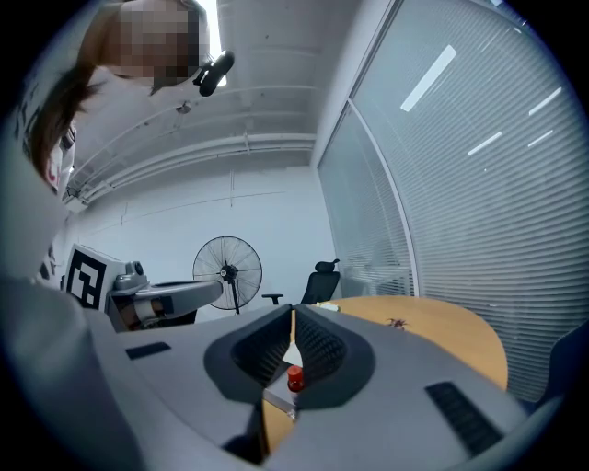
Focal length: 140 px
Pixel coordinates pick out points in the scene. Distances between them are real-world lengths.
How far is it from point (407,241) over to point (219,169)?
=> about 107.9 inches
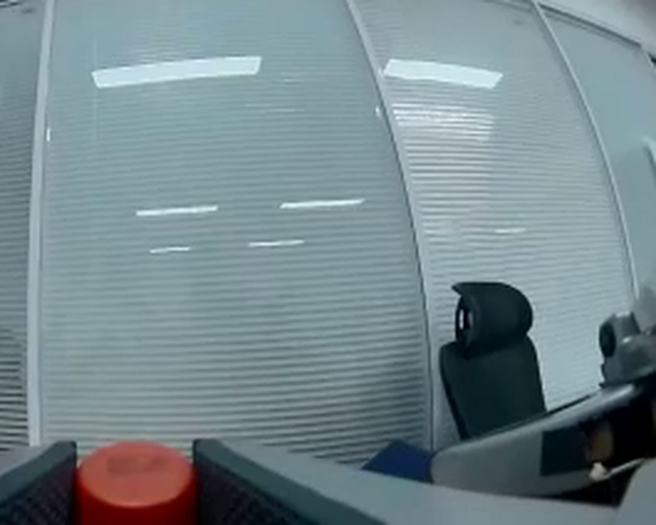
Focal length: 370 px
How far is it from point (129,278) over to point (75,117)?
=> about 21.7 inches
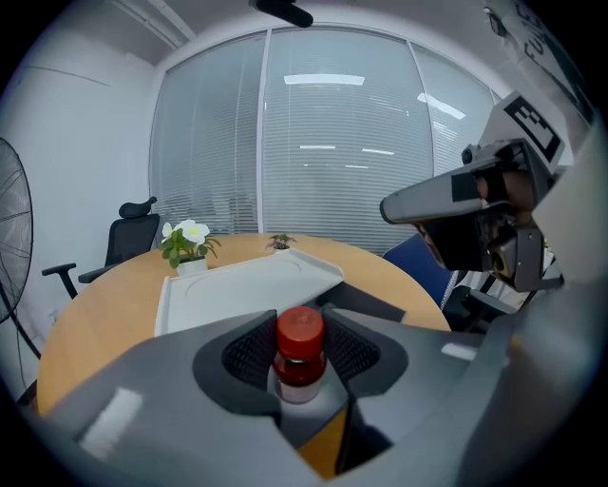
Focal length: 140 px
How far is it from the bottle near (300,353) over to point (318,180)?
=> about 32.5 inches
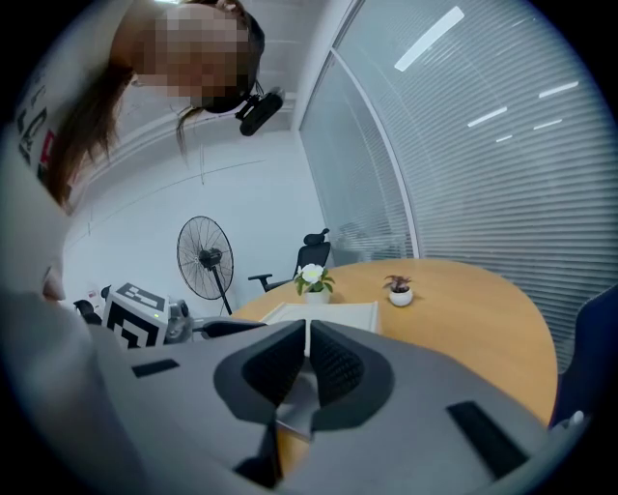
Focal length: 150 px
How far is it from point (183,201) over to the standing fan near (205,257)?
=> about 39.1 inches
